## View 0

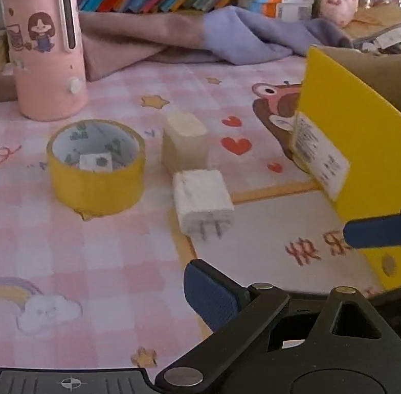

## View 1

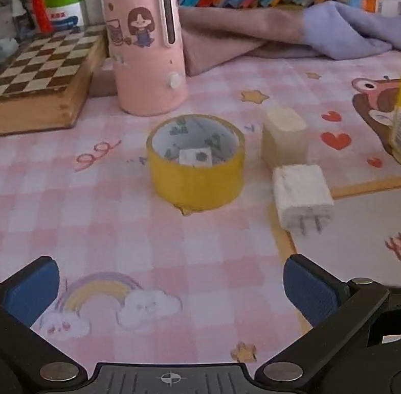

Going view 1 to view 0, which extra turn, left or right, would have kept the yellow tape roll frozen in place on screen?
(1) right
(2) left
(2)

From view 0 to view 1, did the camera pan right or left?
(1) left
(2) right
(1)

